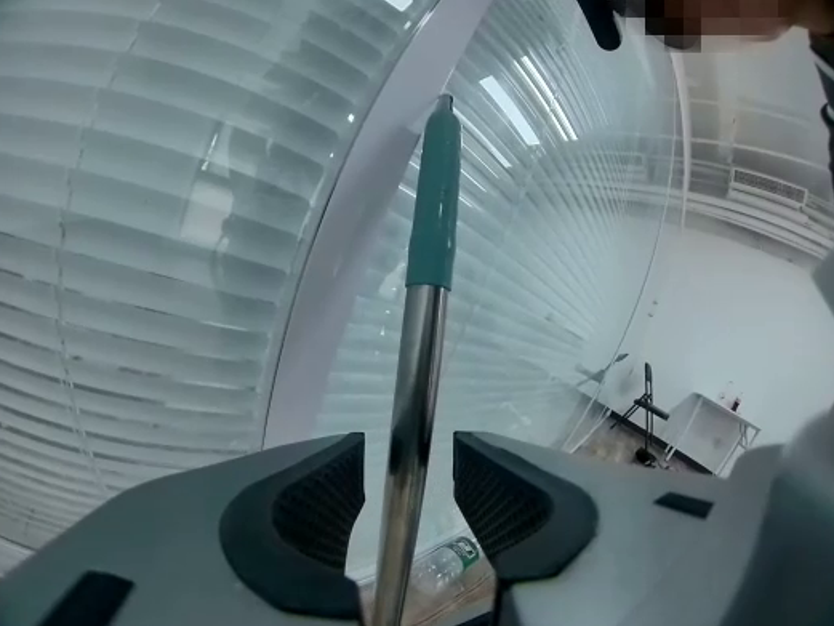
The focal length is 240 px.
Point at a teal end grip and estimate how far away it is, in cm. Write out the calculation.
Position in the image: (431, 250)
Edges: (417, 189), (459, 194)
Size in pixels = sqrt((459 - 417)**2 + (194 - 189)**2) = 42 px
Actual size ~ 1.9 cm
Depth = focal length * actual size / size in pixels = 240 * 1.9 / 42 = 10.9 cm
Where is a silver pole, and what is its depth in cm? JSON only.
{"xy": [423, 301], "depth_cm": 9.8}
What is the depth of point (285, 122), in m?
0.102
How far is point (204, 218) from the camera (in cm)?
10.2
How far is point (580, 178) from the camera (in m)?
0.273
